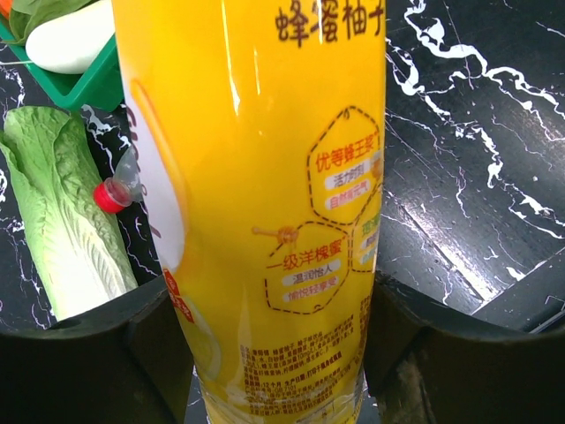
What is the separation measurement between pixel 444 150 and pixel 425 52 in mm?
88

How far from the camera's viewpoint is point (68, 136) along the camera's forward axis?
13.55 inches

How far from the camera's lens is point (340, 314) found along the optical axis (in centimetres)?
8.3

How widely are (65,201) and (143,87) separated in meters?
0.310

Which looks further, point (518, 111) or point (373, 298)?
point (518, 111)

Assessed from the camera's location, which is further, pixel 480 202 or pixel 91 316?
pixel 480 202

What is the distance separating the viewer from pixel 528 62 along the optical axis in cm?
27.6

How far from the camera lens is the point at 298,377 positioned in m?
0.086

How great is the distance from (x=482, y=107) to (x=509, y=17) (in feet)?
0.251

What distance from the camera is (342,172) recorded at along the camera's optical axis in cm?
6.7

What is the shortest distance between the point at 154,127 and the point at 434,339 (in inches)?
2.72

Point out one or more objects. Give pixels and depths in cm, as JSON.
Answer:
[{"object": "red cap", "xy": [108, 199], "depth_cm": 32.9}, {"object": "yellow-labelled bottle", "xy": [265, 177], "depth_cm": 6.2}]

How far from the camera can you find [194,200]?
67 mm

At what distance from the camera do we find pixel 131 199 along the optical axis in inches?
12.93

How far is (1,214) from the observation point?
0.428m

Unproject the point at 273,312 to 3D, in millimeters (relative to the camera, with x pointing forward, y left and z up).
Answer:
(75, 2, -21)

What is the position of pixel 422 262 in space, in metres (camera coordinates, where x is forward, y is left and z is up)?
(0.291, -0.118, -0.040)
